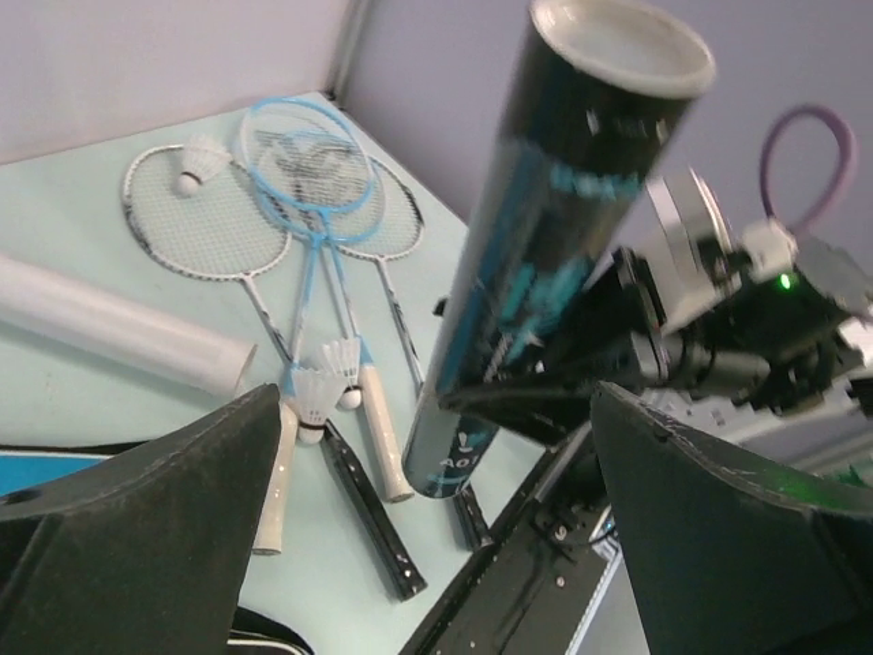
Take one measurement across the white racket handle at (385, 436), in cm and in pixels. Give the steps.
Physical size ≈ 16.1 cm
Opposite edges: (368, 364), (401, 500)
Apparent size = √((401 - 368)² + (500 - 364)²) = 140 px
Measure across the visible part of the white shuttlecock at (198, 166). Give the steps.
Physical size ≈ 5.2 cm
Opposite edges: (183, 151), (210, 178)
Apparent size = √((210 - 183)² + (178 - 151)²) = 38 px
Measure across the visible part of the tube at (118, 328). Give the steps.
Physical size ≈ 5.8 cm
Opposite edges: (108, 358), (128, 301)
Apparent size = √((128 - 108)² + (358 - 301)²) = 60 px
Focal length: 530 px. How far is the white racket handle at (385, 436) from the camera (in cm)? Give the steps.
Distance = focal length · physical size / apparent size = 530 · 16.1 / 140 = 61.0 cm
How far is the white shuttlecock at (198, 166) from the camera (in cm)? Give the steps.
Distance = focal length · physical size / apparent size = 530 · 5.2 / 38 = 72.5 cm
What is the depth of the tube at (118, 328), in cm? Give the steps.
Distance = focal length · physical size / apparent size = 530 · 5.8 / 60 = 51.2 cm
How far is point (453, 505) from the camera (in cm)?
61.2
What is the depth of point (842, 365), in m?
0.37
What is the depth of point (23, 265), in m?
0.51
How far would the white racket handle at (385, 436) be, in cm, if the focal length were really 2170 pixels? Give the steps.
Distance = focal length · physical size / apparent size = 2170 · 16.1 / 140 = 249.6 cm
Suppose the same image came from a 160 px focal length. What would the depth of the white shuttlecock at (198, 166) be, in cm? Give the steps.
Distance = focal length · physical size / apparent size = 160 · 5.2 / 38 = 21.9 cm
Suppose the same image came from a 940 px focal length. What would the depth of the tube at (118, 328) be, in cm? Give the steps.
Distance = focal length · physical size / apparent size = 940 · 5.8 / 60 = 90.9 cm
